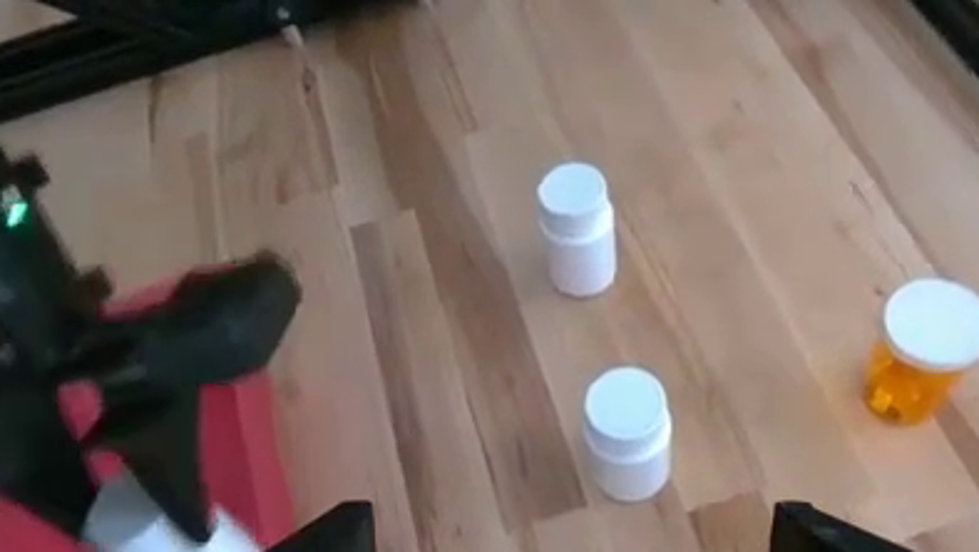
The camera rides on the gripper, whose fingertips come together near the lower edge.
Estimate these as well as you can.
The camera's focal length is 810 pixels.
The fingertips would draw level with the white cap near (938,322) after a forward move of 24.6 cm.
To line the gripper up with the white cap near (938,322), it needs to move 17.7 cm right.
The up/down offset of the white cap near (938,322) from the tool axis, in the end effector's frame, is 3.9 cm down.
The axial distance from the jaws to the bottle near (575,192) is 32.9 cm.
